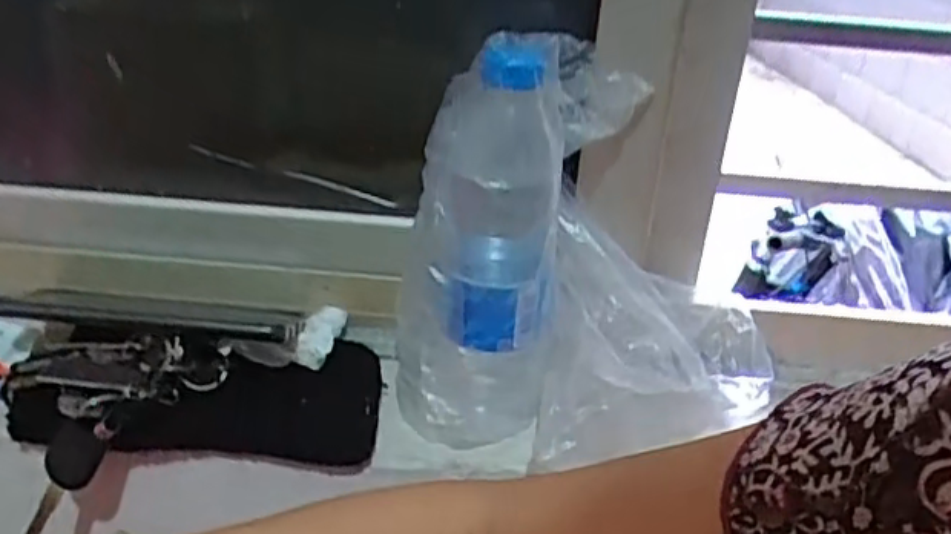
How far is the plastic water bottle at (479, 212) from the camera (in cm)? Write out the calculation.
Endpoints: (502, 33), (464, 438)
Actual size ≈ 22.5 cm
Apparent size = √((502 - 464)² + (438 - 33)²) = 407 px
Focal length ≈ 860 px
Depth = focal length · actual size / apparent size = 860 · 22.5 / 407 = 47.5 cm
